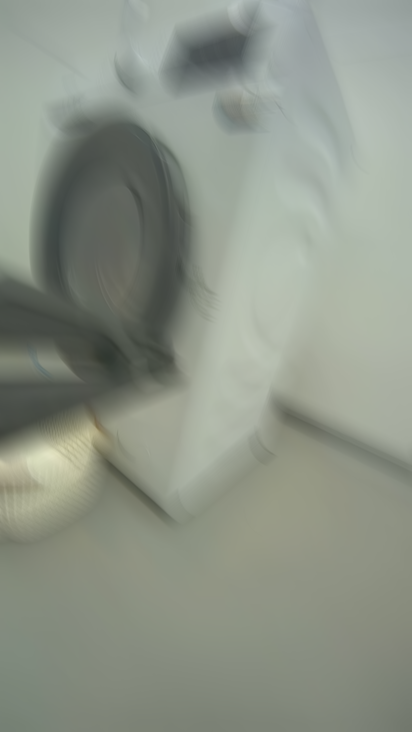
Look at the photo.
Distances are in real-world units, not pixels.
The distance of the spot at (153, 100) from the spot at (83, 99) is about 15.5 centimetres.
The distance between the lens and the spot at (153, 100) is 35.6 centimetres.
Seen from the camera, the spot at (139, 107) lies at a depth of 36.8 centimetres.
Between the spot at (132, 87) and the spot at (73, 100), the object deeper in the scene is the spot at (73, 100).
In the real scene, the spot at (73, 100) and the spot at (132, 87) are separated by 13.8 centimetres, point to point.
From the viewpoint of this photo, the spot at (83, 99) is 42.2 centimetres away.
